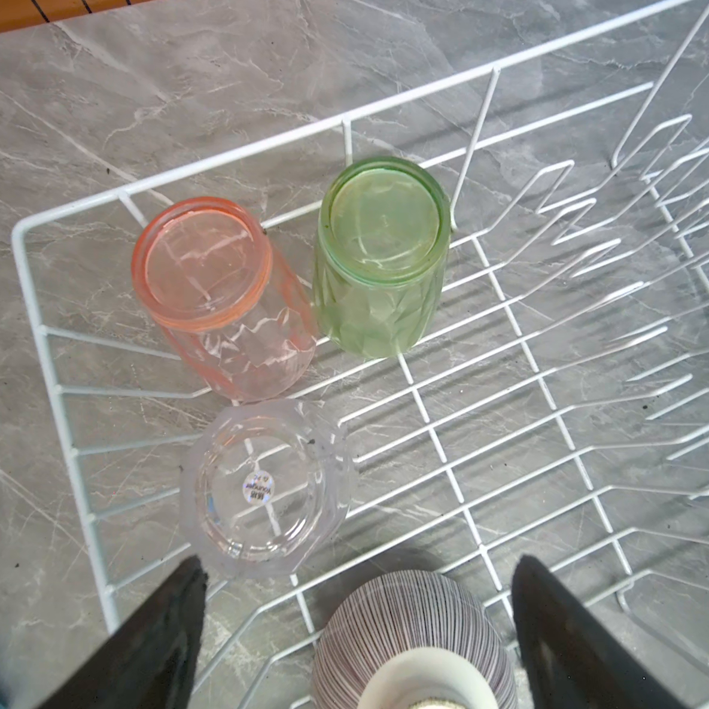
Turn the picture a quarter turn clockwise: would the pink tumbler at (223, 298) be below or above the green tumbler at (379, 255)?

above

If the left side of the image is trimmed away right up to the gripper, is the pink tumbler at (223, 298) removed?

yes

